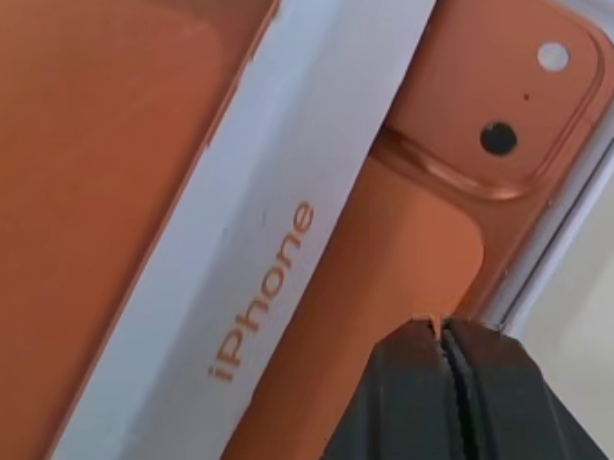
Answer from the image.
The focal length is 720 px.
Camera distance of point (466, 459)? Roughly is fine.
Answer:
7cm
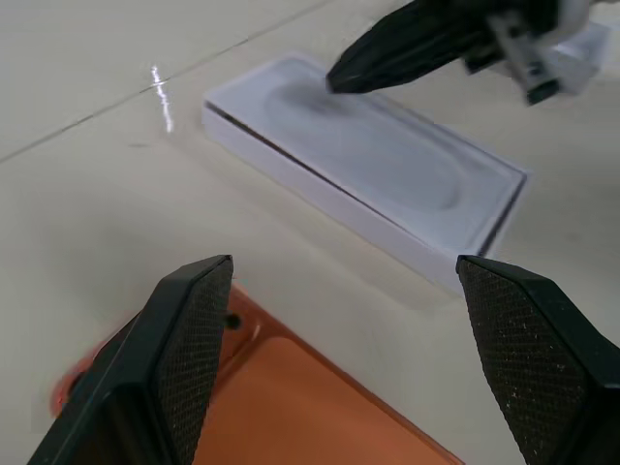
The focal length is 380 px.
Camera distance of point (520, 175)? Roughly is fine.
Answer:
21cm
